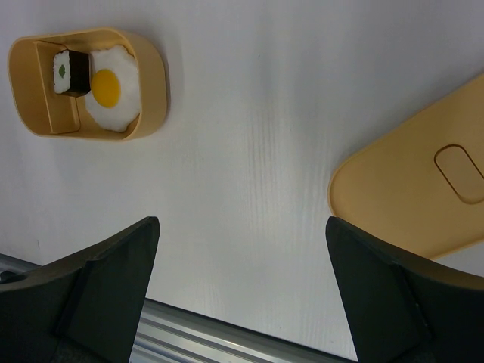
(1) Which side edge of the image, right or left, would the rice roll reach if pushed sideways along the longest route out?
Solution: Right
(2) Which way should the wrist camera pan, left or right, to push the rice roll out of the image soonest?
Solution: Right
